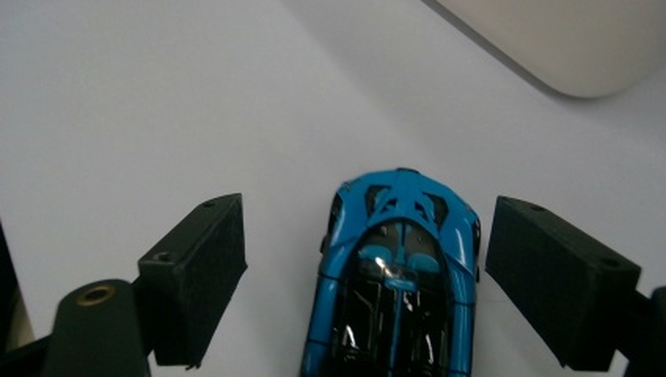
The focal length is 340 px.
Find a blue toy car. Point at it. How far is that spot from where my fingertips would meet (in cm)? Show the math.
Where the fingertips would meet: at (359, 208), depth: about 11.2 cm
Blue toy car: at (396, 275), depth: about 13.4 cm
Forward = object depth - fingertip depth = 13.4 - 11.2 = 2.2 cm
Right of the fingertips: about 1.6 cm
Down from the fingertips: about 2.8 cm
Straight-line distance = sqrt(forward^2 + right^2 + down^2) = sqrt(2.2^2 + 1.6^2 + 2.8^2) = 3.9 cm
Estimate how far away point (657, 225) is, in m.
0.169
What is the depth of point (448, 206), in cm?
14.9
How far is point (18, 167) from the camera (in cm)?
19.0
